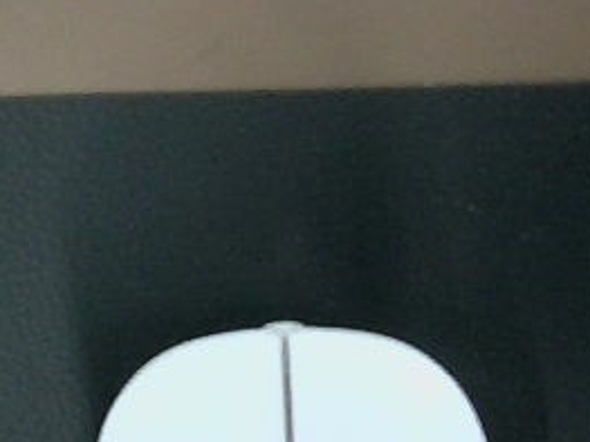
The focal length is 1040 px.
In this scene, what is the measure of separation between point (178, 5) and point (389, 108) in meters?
0.03

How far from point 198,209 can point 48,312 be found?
1.07 inches

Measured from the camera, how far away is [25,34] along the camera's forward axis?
14.7 centimetres

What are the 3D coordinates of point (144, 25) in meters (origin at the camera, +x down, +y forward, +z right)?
(-0.028, 0.148, -0.021)

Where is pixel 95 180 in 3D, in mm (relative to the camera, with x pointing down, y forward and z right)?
(-6, 150, -29)

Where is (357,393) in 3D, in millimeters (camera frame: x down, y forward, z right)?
(23, 138, 8)

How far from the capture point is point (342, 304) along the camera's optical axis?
154 millimetres

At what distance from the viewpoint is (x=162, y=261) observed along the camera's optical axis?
0.499ft

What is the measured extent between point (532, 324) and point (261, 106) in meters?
0.05

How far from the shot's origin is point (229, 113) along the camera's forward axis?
0.15 metres

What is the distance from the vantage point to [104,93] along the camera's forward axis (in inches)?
5.86

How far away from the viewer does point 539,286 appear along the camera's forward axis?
6.12 inches

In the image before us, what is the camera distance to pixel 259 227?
0.499 ft

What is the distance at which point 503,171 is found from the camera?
6.01 inches

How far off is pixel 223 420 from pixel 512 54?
0.07m

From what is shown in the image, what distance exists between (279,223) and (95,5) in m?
0.04

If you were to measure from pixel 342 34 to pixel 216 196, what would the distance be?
2.9 centimetres

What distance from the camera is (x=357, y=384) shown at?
0.14 metres
